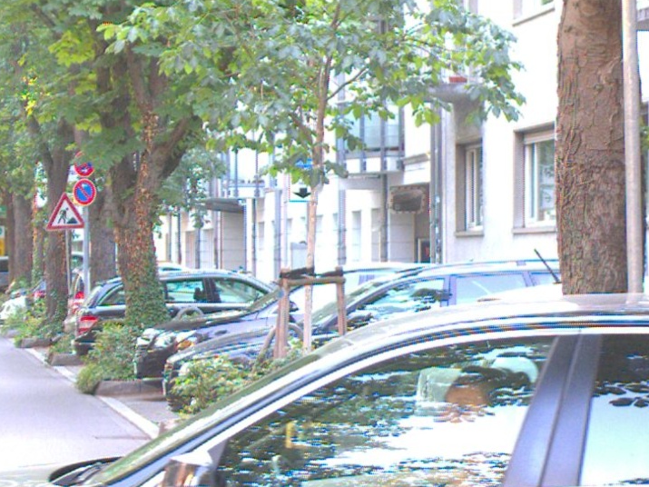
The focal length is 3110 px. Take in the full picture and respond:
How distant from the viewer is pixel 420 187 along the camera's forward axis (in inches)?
2264

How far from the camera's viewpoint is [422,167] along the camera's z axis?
56.6 meters

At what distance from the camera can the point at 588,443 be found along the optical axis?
25.2ft

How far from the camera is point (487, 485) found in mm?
7919

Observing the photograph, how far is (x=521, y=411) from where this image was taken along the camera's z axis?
785 cm

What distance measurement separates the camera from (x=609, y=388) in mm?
7690

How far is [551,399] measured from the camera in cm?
781
